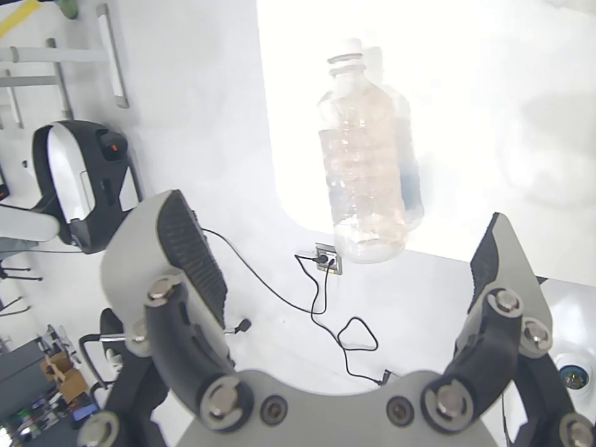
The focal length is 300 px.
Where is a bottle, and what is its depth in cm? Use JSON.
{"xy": [358, 114], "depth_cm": 24.1}
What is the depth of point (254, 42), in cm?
102.3
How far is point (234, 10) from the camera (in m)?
1.020
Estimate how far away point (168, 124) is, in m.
1.350
